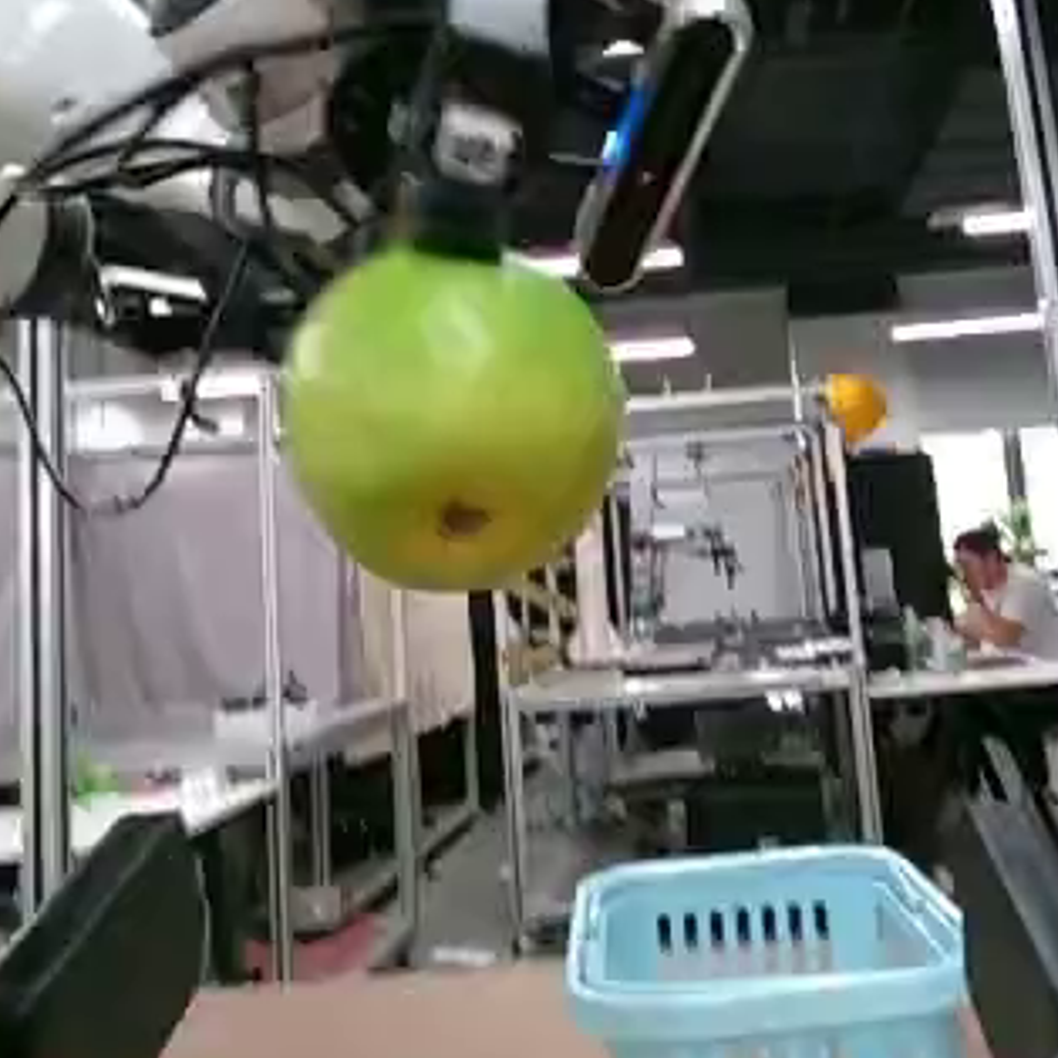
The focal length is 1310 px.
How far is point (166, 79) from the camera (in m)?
0.443
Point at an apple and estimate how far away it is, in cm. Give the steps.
Location: (456, 416)
Opposite edges: (283, 398), (617, 447)
Span in the image = √((617 − 283)² + (447 − 398)²) = 338 px
Physical span ≈ 9.0 cm
Depth = focal length × physical span / span in the image = 1310 × 9.0 / 338 = 34.9 cm
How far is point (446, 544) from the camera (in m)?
0.342
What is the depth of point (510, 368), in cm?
33.4
